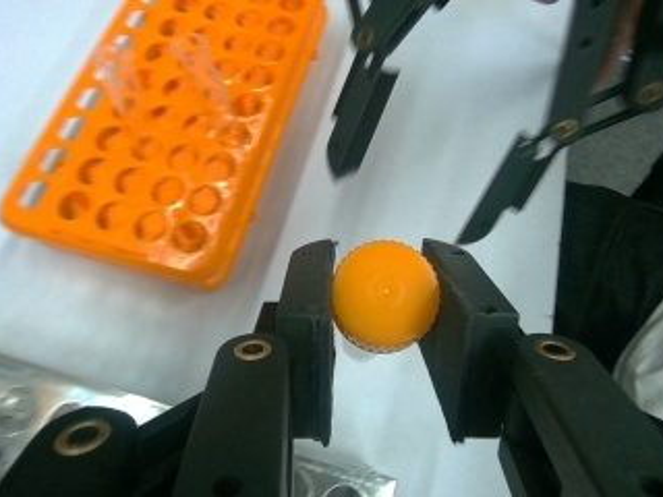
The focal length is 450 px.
### What distance separates pixel (539, 100) from the camera?
340 mm

### For this image, determine the depth of the orange rack near (177, 133).
263 mm

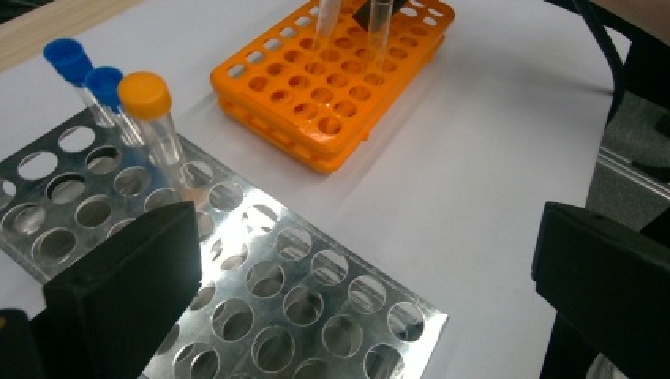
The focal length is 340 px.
### What distance separates the perforated metal rack near (316, 291) from the camera?
171 mm

### For this image, determine the depth of pixel (313, 147).
254 mm

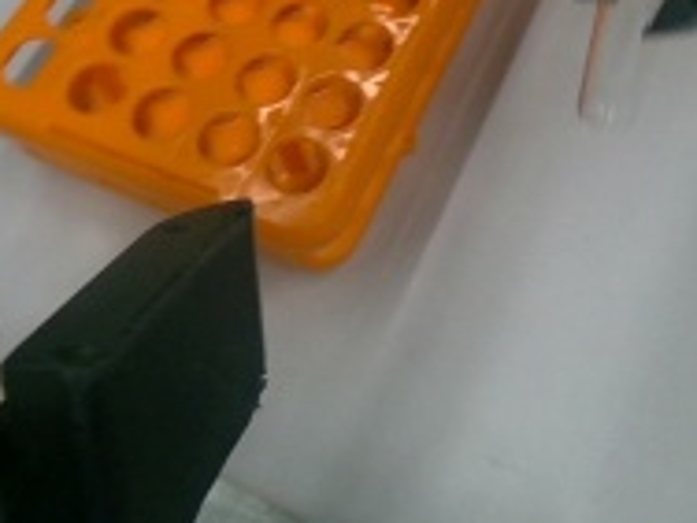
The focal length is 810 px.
### What distance separates pixel (72, 383) from the camera?
69 mm

### For this image, determine the depth of pixel (439, 480).
252 mm

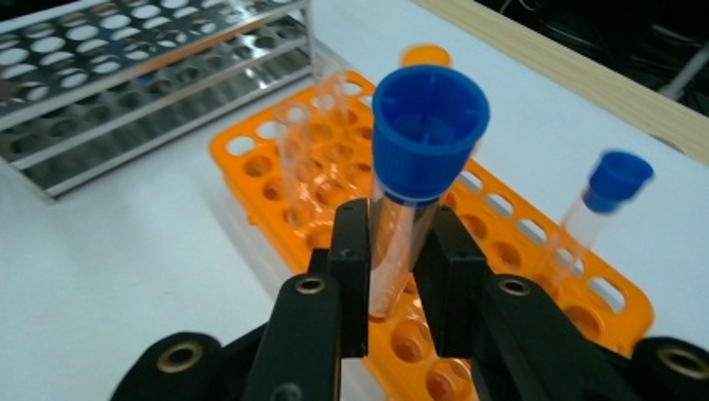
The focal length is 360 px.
### What distance separates pixel (64, 216) from the camera?
261 mm

### For this image, determine the depth of the blue-capped tube near (413, 179).
58 mm

